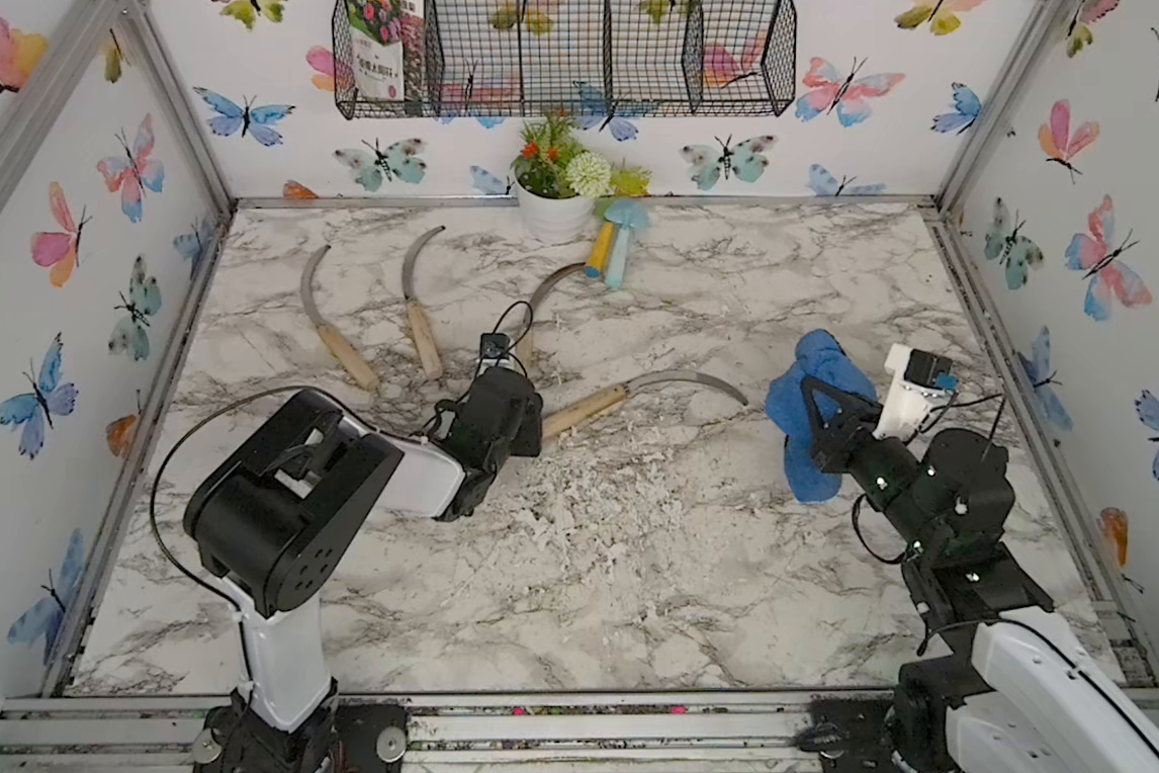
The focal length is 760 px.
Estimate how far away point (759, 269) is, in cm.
114.8
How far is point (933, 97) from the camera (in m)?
1.120
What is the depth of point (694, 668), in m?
0.804
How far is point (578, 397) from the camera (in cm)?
100.3
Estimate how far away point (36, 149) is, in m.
0.773
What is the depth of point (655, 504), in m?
0.915
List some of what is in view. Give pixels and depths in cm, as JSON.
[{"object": "seed packet in basket", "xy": [382, 4], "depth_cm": 89.5}, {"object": "white pot with plant", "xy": [562, 183], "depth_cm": 107.1}]
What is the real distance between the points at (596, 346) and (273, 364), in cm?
44.2
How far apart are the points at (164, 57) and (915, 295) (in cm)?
111.6
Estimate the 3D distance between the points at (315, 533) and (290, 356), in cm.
60.4
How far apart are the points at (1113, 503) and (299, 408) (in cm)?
95.8
